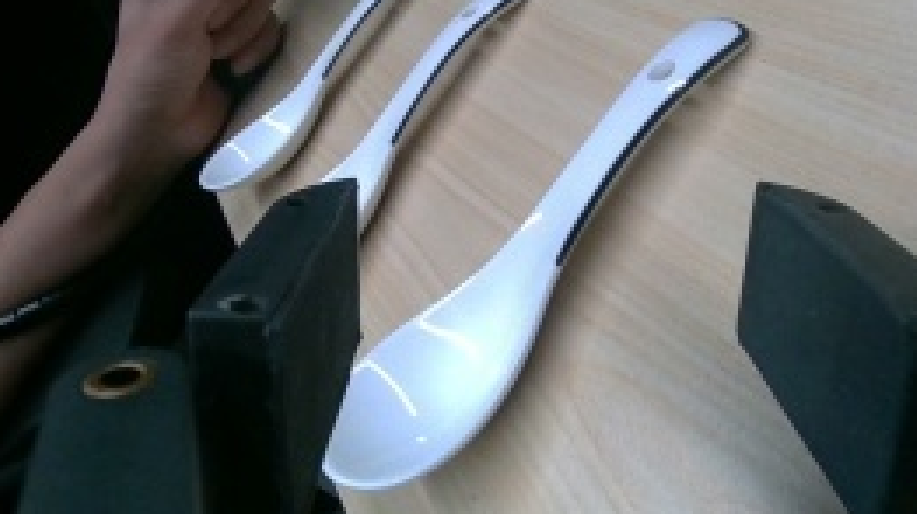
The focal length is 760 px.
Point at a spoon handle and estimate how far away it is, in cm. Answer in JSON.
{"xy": [708, 47], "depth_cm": 17.1}
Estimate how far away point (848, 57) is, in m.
0.151
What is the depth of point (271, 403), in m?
0.070
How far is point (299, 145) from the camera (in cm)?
31.3
